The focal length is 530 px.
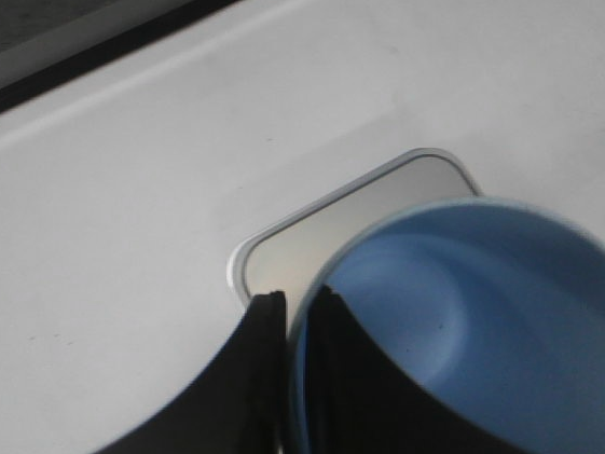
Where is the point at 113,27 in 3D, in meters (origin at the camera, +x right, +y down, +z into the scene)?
(-0.119, -0.125, 0.329)

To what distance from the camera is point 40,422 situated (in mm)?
284

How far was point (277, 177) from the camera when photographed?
1.065 ft

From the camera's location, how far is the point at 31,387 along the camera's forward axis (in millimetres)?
288

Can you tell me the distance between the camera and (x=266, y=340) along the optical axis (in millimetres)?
96

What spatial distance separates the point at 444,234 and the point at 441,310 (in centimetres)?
2.8

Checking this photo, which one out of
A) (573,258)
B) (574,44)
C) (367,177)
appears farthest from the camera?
(574,44)

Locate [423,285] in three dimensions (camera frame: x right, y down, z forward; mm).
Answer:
(40, 19, 177)

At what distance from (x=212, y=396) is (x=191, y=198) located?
253mm

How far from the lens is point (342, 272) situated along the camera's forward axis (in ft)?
0.583

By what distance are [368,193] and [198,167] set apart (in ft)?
0.356

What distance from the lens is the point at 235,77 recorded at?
1.124ft

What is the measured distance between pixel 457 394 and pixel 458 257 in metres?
0.044

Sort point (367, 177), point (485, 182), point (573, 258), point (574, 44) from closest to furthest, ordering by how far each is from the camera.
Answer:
point (573, 258) → point (367, 177) → point (485, 182) → point (574, 44)

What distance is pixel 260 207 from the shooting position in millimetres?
319

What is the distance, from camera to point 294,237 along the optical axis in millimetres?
278

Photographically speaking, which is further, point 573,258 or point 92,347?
point 92,347

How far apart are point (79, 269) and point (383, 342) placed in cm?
20.2

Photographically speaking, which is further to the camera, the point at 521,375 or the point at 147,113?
the point at 147,113

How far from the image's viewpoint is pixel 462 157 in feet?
1.089

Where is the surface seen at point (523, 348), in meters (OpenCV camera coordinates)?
(0.068, 0.037, 0.166)

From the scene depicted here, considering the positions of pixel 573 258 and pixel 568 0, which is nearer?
pixel 573 258

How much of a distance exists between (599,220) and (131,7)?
310mm
